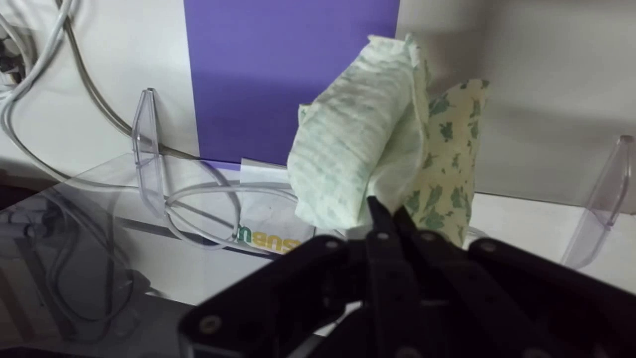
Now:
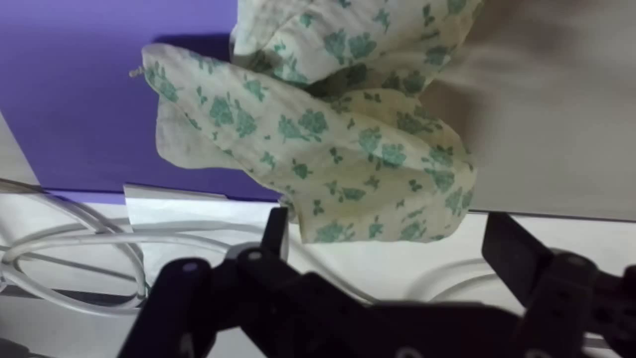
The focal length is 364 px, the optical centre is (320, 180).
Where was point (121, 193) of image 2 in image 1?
[239, 163]
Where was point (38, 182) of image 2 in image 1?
[199, 154]
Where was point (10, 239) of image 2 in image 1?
[171, 191]
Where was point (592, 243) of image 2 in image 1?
[513, 216]
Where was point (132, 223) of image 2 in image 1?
[240, 182]
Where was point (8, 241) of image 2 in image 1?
[170, 192]
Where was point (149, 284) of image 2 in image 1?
[241, 226]
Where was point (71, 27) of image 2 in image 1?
[239, 77]
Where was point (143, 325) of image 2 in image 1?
on the gripper
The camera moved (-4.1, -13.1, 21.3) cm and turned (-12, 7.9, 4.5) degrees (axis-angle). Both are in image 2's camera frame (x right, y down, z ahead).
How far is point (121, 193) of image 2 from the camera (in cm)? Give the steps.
Match in image 1: (239, 163)
Lens distortion: small
Corrected for the turn = (239, 163) rotated by (12, -7.9, -4.5) degrees = (176, 91)
Shift in y = 91 − 193 = -102 px
Pixels from centre = 91 − 180 = -89 px
Depth = (focal length × move down − pixels from centre × move ahead) ÷ shift = (364 × (-13.1) − (-89) × 21.3) ÷ (-102) = (-4768.4 − (-1895.7)) ÷ (-102) = -2872.7 ÷ (-102) = 28.2 cm
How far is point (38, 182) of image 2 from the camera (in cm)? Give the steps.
Match in image 1: (199, 154)
Lens distortion: small
Corrected for the turn = (199, 154) rotated by (12, -7.9, -4.5) degrees = (129, 84)
Shift in y = 84 − 182 = -98 px
Pixels from centre = 84 − 180 = -96 px
Depth = (focal length × move down − pixels from centre × move ahead) ÷ shift = (364 × (-13.1) − (-96) × 21.3) ÷ (-98) = (-4768.4 − (-2044.8)) ÷ (-98) = -2723.6 ÷ (-98) = 27.8 cm
